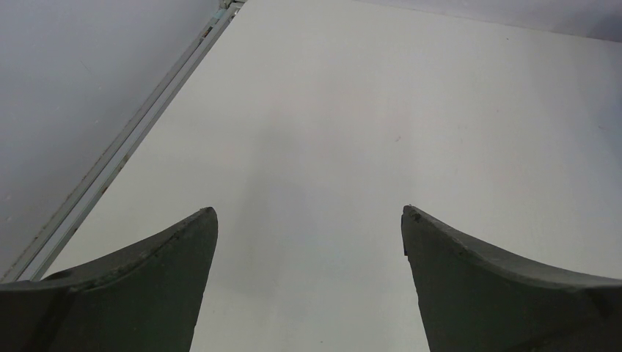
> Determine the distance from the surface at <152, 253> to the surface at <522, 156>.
About 33.1 cm.
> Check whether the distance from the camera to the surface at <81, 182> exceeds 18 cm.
yep
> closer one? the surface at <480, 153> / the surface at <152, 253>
That would be the surface at <152, 253>.
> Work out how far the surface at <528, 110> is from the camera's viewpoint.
The surface at <528, 110> sits about 33.9 cm away.
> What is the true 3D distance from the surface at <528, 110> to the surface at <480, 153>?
I'd say 9.4 cm.
